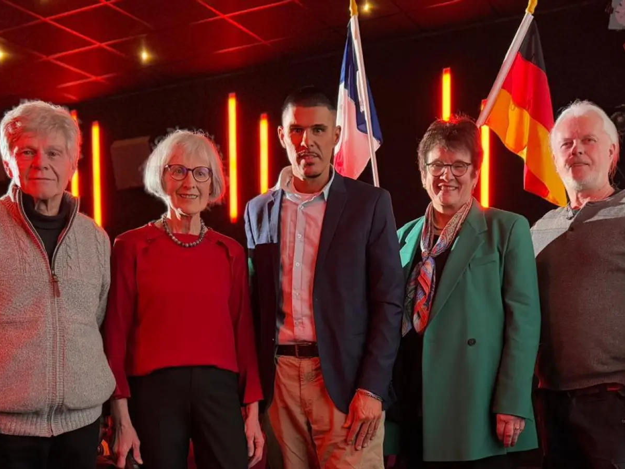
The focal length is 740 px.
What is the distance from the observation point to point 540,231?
2.78m

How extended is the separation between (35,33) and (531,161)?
4235 mm

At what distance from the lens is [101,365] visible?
2.05m

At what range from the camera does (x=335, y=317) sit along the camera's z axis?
7.24ft

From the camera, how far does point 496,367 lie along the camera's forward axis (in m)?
2.38

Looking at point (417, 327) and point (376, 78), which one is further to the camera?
point (376, 78)

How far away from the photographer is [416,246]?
8.55 ft

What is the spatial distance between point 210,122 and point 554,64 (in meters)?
3.39

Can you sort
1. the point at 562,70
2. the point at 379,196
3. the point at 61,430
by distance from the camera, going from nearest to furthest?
the point at 61,430, the point at 379,196, the point at 562,70

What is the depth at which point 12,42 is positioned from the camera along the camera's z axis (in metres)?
6.31

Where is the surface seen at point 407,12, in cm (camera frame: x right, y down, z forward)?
(75, -175, 585)

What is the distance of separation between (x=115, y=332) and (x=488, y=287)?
1173 millimetres

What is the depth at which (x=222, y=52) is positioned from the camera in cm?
671

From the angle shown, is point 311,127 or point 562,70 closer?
point 311,127

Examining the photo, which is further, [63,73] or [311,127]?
[63,73]

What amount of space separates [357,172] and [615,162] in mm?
1874

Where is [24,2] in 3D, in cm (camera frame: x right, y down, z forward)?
(-216, -174, 551)

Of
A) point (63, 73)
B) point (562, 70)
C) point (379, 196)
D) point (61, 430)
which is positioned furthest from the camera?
point (63, 73)

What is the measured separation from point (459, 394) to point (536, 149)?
7.11 ft

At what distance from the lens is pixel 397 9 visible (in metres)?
5.78

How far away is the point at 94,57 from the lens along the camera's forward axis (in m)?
6.74

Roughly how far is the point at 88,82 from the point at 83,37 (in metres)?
1.29

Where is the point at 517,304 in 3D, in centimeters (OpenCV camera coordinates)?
(65, 22, 237)
